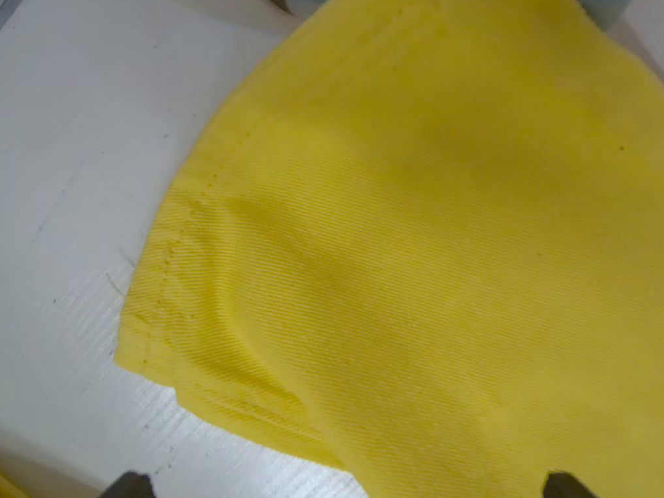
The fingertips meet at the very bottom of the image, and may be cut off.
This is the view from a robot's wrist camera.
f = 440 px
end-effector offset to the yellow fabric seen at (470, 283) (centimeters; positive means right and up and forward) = [+4.5, +0.4, +7.6]
